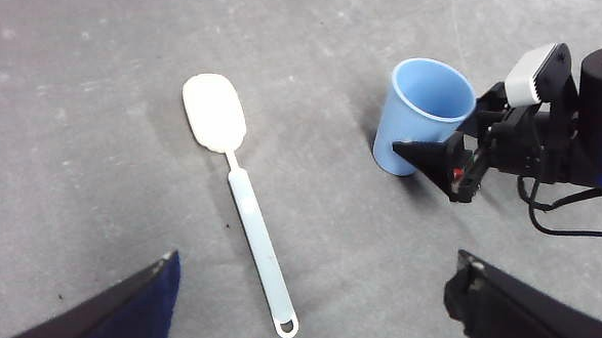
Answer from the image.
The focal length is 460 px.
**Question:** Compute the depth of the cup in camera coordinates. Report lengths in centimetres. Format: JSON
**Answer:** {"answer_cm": 48.3}

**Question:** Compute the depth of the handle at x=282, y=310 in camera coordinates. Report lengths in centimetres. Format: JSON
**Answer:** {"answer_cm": 39.2}

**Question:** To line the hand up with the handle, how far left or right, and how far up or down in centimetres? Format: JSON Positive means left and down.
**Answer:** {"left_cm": 3.0, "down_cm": 17.4}

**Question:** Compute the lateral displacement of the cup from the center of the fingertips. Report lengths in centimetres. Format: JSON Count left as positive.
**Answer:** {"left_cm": -11.6}

